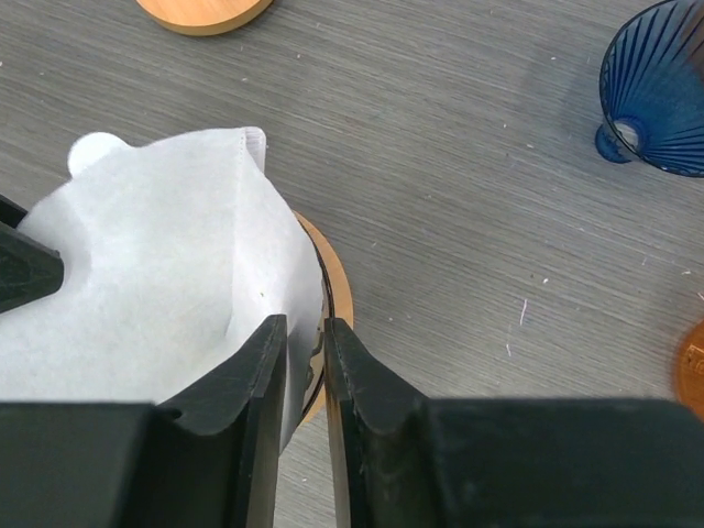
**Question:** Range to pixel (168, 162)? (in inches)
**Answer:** 5.4

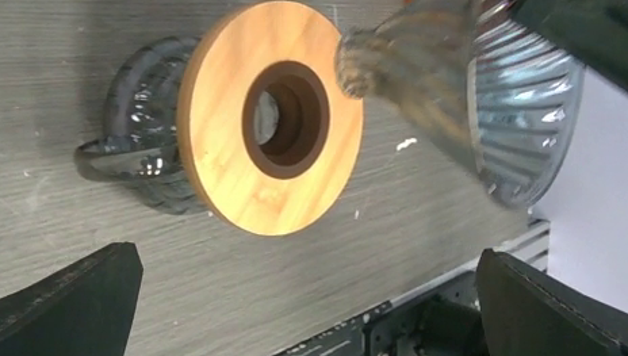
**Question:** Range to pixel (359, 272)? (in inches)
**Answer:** 21.1

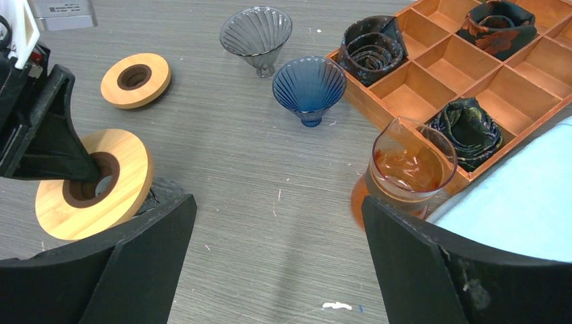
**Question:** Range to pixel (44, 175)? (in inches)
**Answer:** 10.2

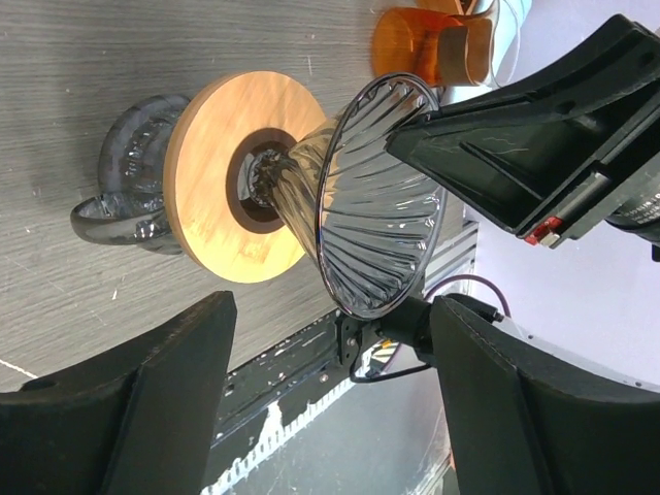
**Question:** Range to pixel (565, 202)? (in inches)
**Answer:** 8.3

